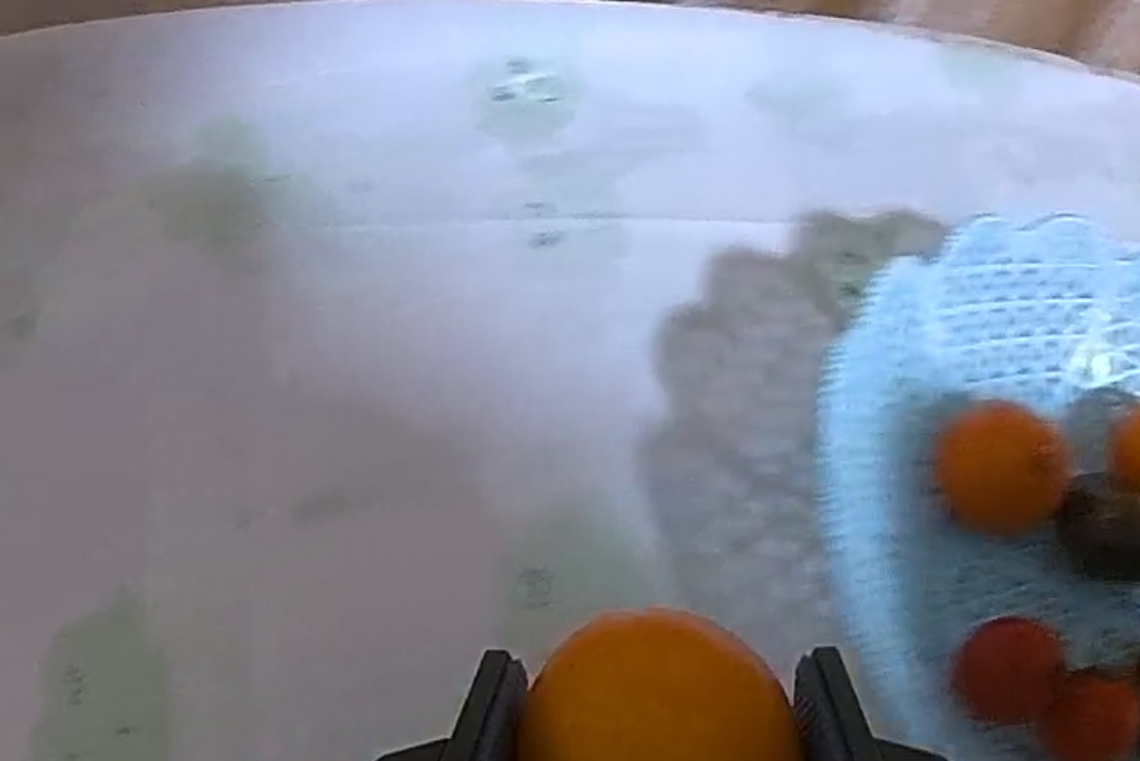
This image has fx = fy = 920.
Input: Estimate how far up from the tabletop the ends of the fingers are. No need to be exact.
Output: approx. 0.09 m
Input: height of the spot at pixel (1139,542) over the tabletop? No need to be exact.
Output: approx. 0.03 m
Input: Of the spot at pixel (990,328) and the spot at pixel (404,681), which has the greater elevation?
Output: the spot at pixel (990,328)
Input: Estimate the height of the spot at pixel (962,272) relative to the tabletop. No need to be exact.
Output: approx. 0.04 m
